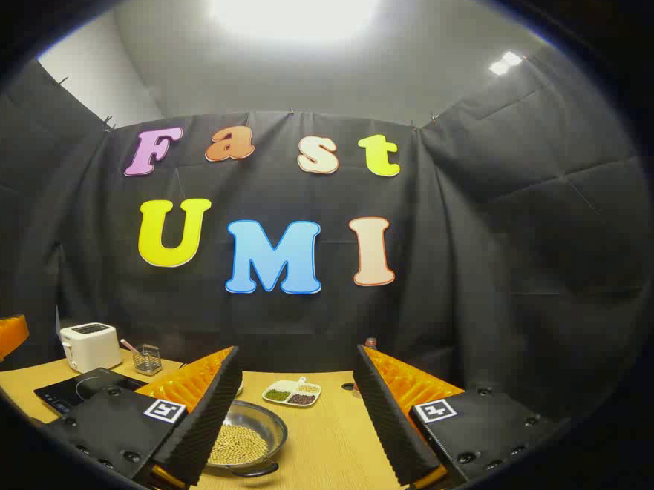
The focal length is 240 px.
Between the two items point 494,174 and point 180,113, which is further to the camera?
point 180,113

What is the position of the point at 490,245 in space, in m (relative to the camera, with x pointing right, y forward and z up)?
(0.602, 0.726, 0.001)

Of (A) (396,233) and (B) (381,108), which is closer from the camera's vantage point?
(A) (396,233)

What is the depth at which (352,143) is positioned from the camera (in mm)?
1090

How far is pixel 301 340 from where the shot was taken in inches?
32.45

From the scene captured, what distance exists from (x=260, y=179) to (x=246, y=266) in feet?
1.402

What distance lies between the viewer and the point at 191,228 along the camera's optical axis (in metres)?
0.847

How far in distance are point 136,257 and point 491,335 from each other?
1415 millimetres

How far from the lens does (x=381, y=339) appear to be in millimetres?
875

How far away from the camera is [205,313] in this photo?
0.786m

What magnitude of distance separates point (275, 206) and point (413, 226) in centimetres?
59.4

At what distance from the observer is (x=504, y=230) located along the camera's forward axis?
671mm

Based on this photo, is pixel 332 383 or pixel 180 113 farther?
pixel 180 113

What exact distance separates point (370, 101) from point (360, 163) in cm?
161.9

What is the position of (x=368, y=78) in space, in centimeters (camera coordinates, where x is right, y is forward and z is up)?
(46.4, 174.7, 182.5)

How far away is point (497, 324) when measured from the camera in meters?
0.617

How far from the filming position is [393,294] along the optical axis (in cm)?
92.3

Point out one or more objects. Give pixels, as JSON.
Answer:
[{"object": "dark loop handle", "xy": [256, 469]}, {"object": "light wooden counter", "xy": [334, 452]}]
